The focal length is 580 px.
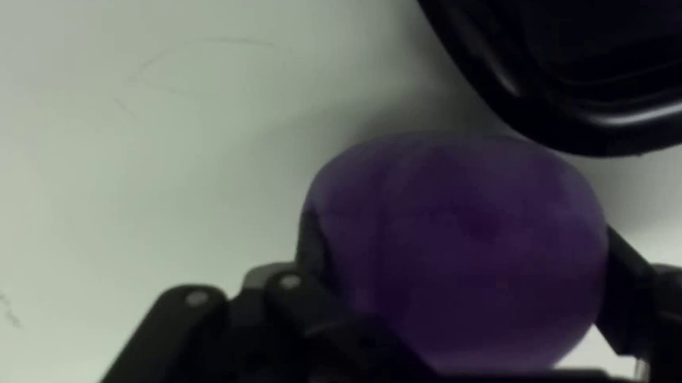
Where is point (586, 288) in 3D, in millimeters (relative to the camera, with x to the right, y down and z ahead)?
(55, 21, 131)

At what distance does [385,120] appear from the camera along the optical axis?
18.6cm

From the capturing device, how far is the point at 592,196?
14.4cm

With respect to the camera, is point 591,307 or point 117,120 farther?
point 117,120

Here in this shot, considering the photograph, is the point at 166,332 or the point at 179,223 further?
the point at 179,223

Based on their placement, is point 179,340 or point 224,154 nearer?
point 179,340

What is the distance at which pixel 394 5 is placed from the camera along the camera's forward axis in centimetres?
17.7

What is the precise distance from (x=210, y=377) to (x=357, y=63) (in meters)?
0.108

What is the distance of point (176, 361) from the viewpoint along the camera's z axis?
0.097 m

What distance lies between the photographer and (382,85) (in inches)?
7.23

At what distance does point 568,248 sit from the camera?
0.131 meters

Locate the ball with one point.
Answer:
[458, 224]

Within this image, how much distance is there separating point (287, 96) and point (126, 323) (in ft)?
0.357

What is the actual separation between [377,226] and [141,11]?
4.73 inches

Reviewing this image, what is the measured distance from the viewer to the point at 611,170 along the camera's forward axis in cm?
17.7

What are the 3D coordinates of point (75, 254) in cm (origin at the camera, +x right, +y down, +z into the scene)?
(-10.0, 2.4, 22.0)

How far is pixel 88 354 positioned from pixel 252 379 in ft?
0.458

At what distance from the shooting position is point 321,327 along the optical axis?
0.100 metres
